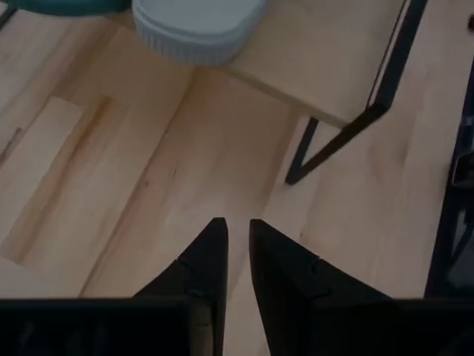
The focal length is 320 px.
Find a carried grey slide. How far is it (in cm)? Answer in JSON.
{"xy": [196, 30], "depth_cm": 19.3}
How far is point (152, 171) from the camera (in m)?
0.357
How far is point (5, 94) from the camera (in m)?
0.363
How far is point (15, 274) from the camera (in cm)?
31.4
